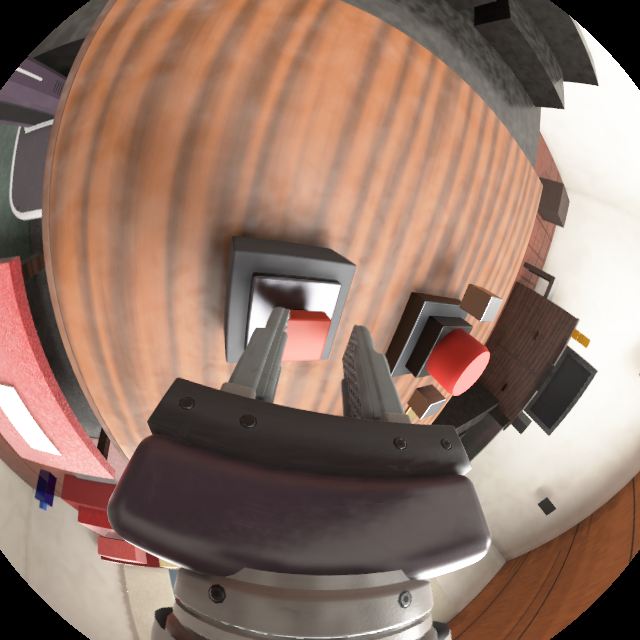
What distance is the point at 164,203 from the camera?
154 millimetres

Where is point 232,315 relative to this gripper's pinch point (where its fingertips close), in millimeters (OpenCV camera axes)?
(-66, -13, 21)

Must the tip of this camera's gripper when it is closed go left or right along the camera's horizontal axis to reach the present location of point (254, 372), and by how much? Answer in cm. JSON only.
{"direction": "left", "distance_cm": 2.3}

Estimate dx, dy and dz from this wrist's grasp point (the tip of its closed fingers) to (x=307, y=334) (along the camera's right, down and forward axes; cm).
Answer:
(-0.7, 0.0, 0.8)

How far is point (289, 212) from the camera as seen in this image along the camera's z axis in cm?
20.2

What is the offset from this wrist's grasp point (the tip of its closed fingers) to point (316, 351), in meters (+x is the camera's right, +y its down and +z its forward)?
(-0.001, 0.013, 0.019)

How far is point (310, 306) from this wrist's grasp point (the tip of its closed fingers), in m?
0.038

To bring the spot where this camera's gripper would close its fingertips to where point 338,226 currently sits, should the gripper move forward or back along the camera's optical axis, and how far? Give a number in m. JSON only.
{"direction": "forward", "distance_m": 0.073}

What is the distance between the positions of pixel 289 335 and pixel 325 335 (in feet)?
0.088

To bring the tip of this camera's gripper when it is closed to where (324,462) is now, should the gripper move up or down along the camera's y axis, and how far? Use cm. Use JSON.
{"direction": "down", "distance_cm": 2.5}

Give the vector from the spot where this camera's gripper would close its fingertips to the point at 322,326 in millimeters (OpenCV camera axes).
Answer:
(3, -6, 9)

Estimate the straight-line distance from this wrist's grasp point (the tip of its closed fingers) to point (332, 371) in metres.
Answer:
0.190

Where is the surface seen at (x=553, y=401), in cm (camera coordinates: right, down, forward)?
(233.4, 81.5, 144.6)

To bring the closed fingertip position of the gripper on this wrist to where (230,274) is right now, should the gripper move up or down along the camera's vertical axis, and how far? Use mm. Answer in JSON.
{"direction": "up", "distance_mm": 43}

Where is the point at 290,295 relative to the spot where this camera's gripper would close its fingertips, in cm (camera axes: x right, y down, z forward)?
(-2.0, -2.8, 2.0)

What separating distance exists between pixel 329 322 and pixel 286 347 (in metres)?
0.034

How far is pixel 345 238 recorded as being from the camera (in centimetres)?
23.6

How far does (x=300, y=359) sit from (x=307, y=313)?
3.5 centimetres

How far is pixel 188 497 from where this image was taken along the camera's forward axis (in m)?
0.033

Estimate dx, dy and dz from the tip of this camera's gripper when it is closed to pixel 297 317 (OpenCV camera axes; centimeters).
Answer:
(-1.3, -1.2, 0.1)
